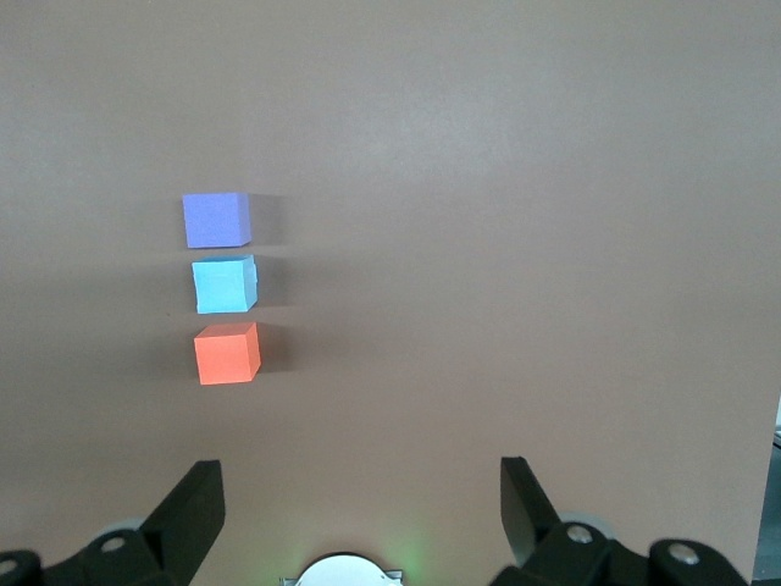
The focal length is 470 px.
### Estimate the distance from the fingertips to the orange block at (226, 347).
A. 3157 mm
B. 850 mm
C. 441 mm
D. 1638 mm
C. 441 mm

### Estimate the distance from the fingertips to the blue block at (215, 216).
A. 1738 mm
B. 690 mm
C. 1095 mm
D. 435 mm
D. 435 mm

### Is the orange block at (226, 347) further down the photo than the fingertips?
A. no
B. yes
A. no

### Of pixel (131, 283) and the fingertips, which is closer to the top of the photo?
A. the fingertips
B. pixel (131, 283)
B. pixel (131, 283)

